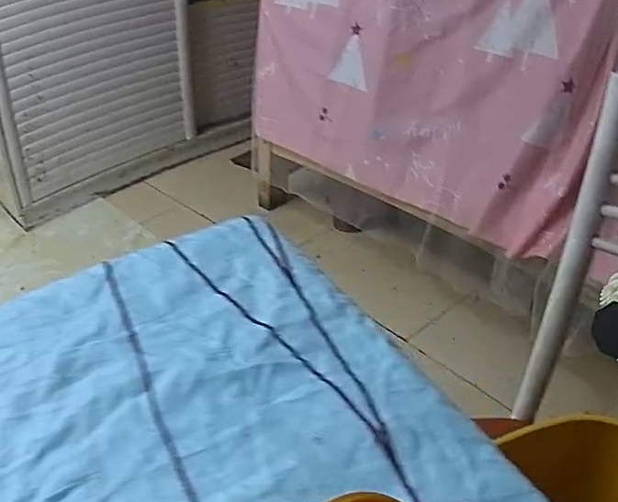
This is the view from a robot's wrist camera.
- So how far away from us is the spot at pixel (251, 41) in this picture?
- I'd estimate 90.6 inches.
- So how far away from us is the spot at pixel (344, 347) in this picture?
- I'd estimate 10.8 inches.
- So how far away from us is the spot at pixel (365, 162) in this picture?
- I'd estimate 59.7 inches.
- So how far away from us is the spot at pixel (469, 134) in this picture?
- I'd estimate 50.6 inches.
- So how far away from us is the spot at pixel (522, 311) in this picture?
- I'd estimate 49.8 inches.
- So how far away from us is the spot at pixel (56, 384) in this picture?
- I'd estimate 10.0 inches.
